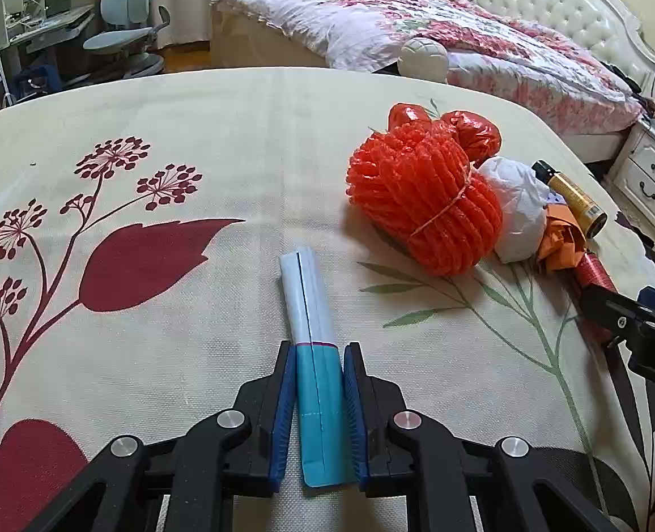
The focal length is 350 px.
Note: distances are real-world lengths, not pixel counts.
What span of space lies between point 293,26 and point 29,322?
2.916 ft

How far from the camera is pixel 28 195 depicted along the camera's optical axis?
169 millimetres

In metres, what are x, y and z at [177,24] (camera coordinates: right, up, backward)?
(-1.138, 1.859, -2.025)

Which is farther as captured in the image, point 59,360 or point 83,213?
point 83,213

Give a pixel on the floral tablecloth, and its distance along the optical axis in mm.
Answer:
(151, 157), 202 mm

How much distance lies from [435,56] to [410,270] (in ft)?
1.66

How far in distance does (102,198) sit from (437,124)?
206 mm

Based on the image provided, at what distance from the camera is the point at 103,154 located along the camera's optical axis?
201mm

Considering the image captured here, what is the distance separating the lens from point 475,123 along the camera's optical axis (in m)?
0.19

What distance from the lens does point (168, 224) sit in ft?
0.54

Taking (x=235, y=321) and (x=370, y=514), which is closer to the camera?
(x=370, y=514)

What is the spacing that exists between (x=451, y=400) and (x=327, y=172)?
14.3 cm

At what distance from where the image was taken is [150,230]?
0.522 ft

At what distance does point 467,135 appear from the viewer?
0.19 m

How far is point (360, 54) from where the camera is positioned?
550 mm

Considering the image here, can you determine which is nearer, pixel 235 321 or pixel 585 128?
pixel 235 321

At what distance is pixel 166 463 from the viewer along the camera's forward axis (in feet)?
0.21

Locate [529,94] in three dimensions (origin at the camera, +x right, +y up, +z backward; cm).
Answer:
(52.9, 44.6, -72.2)
